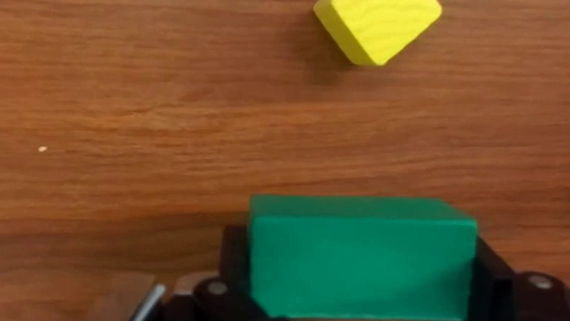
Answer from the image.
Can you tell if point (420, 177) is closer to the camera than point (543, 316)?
no

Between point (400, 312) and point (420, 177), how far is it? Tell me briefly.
Straight-line distance, point (420, 177) to point (400, 312): 0.09 meters.

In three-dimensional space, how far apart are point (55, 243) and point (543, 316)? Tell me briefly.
Point (55, 243) and point (543, 316) are 0.18 meters apart.

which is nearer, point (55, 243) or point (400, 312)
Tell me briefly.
Comparing point (55, 243) and point (400, 312), the smaller distance from the camera belongs to point (400, 312).

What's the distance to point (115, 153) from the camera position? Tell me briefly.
From the lens, point (115, 153) is about 0.20 meters away.

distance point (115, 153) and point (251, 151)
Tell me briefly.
The Euclidean distance from point (115, 153) to point (251, 151) measures 0.05 meters.

